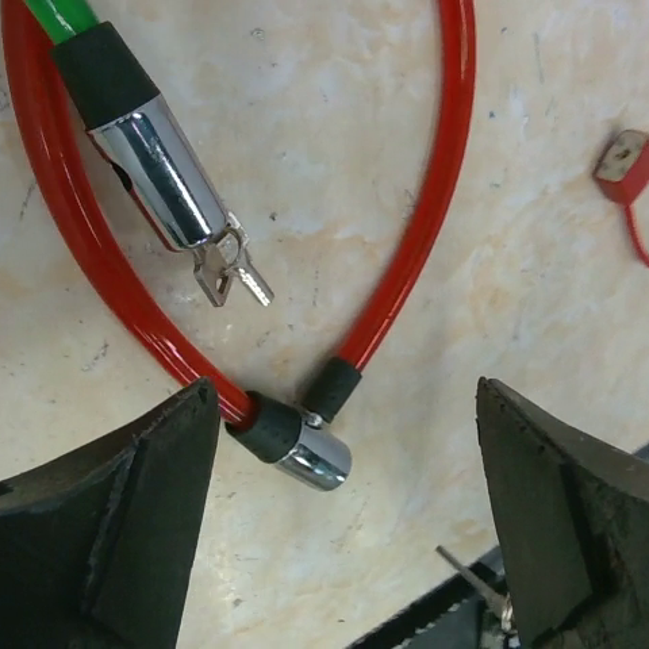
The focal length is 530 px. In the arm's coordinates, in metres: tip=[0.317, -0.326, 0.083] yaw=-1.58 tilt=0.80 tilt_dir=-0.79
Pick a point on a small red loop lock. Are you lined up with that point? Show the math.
Small red loop lock: pixel (626, 168)
Spot straight below the gripper: (243, 326)
Gap right in the image ≈ 0.232 m
Gap up in the image ≈ 0.052 m
Image right, in the arm's axes = (cos(yaw), sin(yaw)) = (cos(-1.58), sin(-1.58)) = (-0.009, -1.000)
Image up, in the arm's axes = (-sin(yaw), cos(yaw)) = (1.000, -0.009)
Move = gap right × image right + gap up × image up = 0.232 × (-0.009, -1.000) + 0.052 × (1.000, -0.009) = (0.050, -0.232) m
Goal = tip + move = (0.317, -0.326) + (0.050, -0.232) = (0.367, -0.558) m
Length of the move = √(0.050² + (-0.232)²) = 0.237 m
Lined up (within 0.02 m)? 0.237 ≥ 0.02, so no
